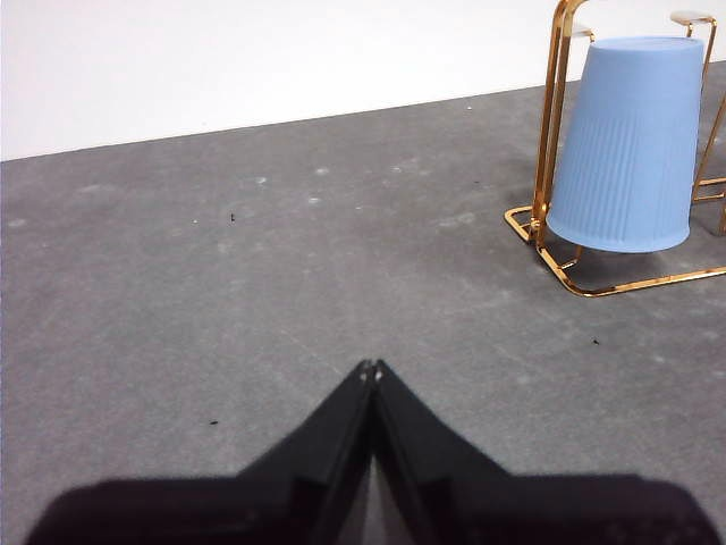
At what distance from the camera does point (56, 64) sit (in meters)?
0.61

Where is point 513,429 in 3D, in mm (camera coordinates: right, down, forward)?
(70, 78, 256)

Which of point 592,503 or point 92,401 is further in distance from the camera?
point 92,401

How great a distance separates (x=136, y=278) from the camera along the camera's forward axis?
397 mm

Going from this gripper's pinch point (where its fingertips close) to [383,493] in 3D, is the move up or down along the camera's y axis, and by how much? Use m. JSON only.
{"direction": "down", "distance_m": 0.018}

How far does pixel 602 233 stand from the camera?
0.30 metres

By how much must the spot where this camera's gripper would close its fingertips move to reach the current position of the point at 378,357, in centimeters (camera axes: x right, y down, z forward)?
(0.4, 2.3, 17.4)

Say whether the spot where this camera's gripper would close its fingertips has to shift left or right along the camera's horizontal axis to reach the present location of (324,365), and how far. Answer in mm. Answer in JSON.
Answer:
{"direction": "left", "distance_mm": 27}

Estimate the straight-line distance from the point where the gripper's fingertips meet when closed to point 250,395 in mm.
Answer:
176

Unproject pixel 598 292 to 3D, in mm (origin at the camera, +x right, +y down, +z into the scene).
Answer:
(149, 13, 340)

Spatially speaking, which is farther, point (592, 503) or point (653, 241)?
point (653, 241)

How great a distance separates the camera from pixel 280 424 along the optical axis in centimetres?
27.0

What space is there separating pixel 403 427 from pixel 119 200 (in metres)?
0.51

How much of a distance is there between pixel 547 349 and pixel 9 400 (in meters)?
0.31

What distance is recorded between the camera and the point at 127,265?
0.42 metres

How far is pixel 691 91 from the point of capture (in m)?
0.27

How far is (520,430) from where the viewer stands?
0.26 m

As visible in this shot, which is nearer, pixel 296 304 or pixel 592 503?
pixel 592 503

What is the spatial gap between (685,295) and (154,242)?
40.5cm

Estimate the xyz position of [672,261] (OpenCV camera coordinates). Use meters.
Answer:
(0.211, -0.008, 0.363)

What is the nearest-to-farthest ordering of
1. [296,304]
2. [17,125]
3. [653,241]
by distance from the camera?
1. [653,241]
2. [296,304]
3. [17,125]

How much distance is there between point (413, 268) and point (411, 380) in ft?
0.37

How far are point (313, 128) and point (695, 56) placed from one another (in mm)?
477

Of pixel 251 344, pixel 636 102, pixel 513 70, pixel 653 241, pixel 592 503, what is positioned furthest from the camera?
pixel 513 70

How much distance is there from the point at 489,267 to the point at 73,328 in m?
0.29

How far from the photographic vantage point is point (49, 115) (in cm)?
63.5

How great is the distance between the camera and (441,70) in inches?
27.88
